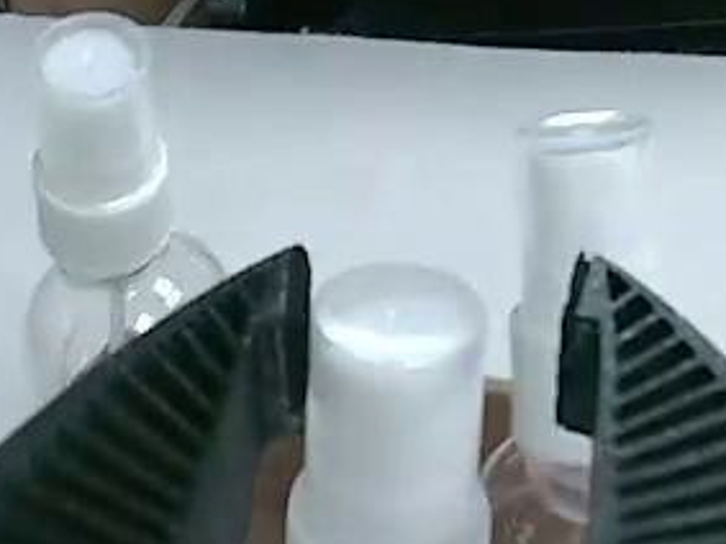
How far away from the viewer does the surface at [447, 75] sit?
0.473 m
How far does the camera sit from the surface at [280, 160]?
0.439 m
Camera-to-surface at [478, 252] range?
0.386 m
Determine the distance from the surface at [280, 160] to the surface at [191, 75].
0.084 m
